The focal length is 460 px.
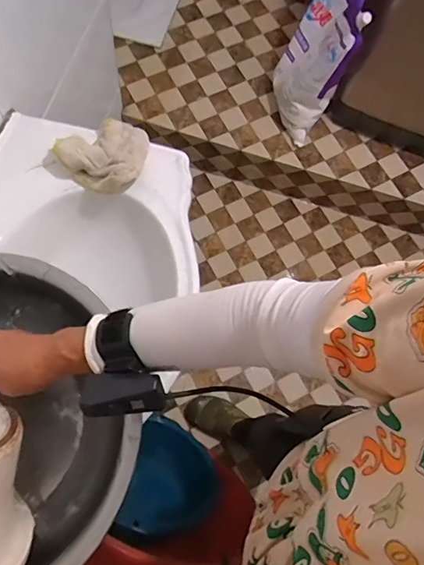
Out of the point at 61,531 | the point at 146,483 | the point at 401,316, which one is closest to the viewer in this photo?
the point at 401,316

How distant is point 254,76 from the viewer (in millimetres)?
1478

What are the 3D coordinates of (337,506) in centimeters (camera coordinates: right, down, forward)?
(7.1, 12.7, 26.6)

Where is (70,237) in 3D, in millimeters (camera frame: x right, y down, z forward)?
(-239, -77, 761)

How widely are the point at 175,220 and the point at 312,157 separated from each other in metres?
0.804

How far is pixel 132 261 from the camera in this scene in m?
0.771

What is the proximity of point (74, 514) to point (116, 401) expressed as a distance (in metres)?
0.232

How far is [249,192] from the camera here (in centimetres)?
158.0

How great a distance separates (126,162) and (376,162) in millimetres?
946

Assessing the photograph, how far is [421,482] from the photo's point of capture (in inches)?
8.79

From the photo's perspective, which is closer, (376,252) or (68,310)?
(68,310)

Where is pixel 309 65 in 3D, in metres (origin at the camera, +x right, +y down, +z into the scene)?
(0.254, -0.570, 1.202)

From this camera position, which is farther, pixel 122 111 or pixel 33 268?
pixel 122 111

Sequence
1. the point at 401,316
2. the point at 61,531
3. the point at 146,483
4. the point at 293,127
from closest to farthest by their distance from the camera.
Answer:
the point at 401,316, the point at 61,531, the point at 146,483, the point at 293,127

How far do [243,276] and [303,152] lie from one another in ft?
1.372

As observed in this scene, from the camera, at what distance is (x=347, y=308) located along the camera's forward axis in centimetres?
27.7

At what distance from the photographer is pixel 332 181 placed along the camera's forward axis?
1.390m

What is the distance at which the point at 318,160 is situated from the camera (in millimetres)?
1364

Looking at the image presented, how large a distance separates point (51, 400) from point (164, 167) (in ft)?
1.302

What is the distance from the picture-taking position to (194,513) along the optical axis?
1.047m

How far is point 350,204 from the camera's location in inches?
58.28

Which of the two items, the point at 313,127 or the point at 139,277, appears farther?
the point at 313,127

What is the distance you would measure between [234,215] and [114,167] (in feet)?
2.857
